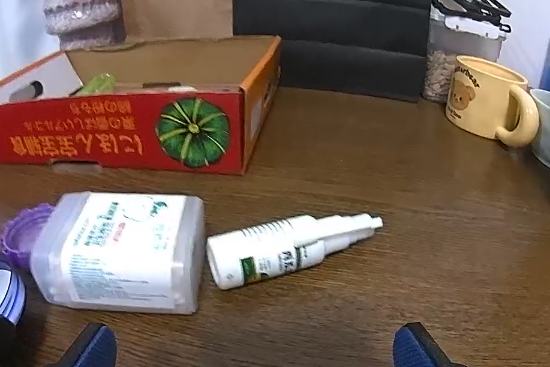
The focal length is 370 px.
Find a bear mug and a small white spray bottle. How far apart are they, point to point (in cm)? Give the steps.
Bear mug: pixel (489, 107), depth ~ 33.2 cm
Small white spray bottle: pixel (291, 251), depth ~ 18.6 cm
Difference across the image ~ 27.5 cm
Depth difference = 33.2 - 18.6 = 14.6 cm
Straight-line distance = sqrt(difference across the image**2 + depth difference**2) = sqrt(27.5**2 + 14.6**2) = 31.1 cm
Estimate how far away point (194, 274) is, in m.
0.170
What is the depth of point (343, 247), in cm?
20.2
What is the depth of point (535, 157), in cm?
32.1
